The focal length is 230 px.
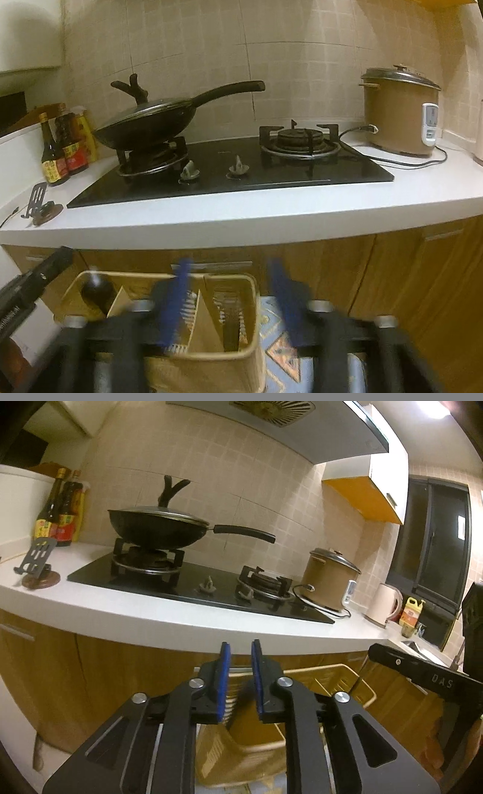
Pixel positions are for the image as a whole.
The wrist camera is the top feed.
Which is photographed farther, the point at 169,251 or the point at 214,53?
the point at 214,53

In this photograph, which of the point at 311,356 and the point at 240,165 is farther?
the point at 240,165

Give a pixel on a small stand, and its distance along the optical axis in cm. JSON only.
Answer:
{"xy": [38, 205], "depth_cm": 35.9}

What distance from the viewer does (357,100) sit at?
0.773 metres

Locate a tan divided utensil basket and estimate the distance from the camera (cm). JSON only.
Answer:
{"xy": [207, 374], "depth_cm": 13.6}

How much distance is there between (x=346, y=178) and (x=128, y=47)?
901 mm

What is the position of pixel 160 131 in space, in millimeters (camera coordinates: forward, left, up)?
(507, 193, 159)

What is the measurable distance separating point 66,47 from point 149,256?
1055mm

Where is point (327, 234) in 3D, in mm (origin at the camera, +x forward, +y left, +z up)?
(329, -133, -57)

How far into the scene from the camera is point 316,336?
6.4 centimetres

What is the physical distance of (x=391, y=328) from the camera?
62 mm

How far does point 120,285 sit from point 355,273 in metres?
0.410

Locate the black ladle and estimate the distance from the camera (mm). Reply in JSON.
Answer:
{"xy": [97, 293], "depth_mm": 177}

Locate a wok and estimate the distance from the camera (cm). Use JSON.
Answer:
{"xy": [147, 127], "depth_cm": 47.3}

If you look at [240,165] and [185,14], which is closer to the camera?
[240,165]

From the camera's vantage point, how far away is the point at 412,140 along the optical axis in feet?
1.606

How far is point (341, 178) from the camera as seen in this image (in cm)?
39.6

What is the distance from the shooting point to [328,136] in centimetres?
59.1

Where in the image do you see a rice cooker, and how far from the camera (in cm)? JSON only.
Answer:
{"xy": [398, 116], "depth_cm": 48.4}

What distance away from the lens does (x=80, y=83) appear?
0.728 m

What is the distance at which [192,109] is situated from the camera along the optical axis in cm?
52.8

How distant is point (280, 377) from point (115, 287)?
0.208 meters

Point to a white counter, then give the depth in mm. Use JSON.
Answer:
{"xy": [269, 212], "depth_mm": 325}
